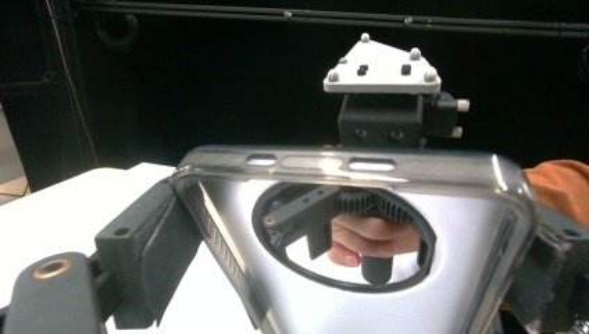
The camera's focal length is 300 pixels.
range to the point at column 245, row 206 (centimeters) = 8
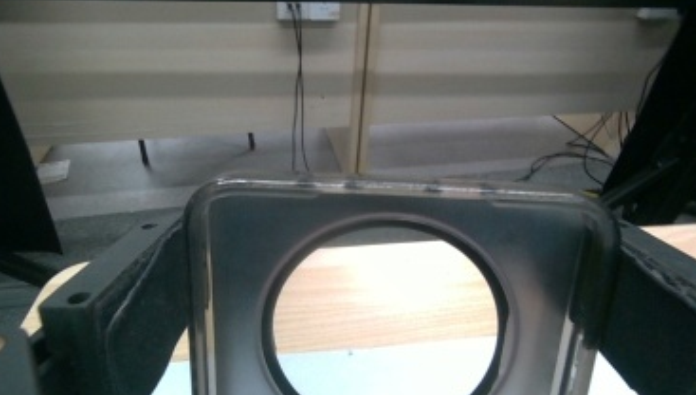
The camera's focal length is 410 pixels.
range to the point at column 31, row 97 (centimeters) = 111
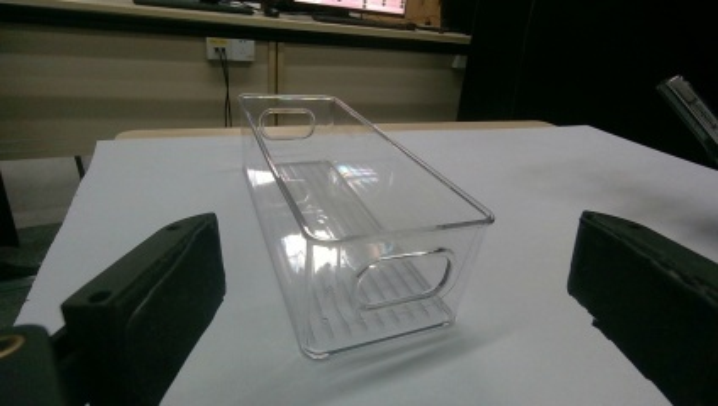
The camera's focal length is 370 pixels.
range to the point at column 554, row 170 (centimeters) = 48
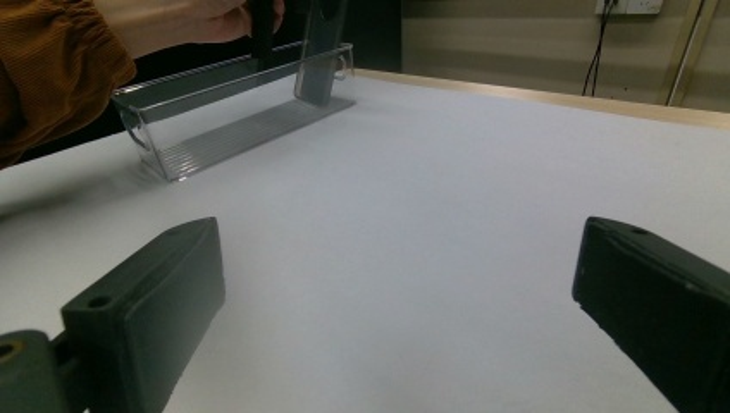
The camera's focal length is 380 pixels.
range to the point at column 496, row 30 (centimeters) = 146
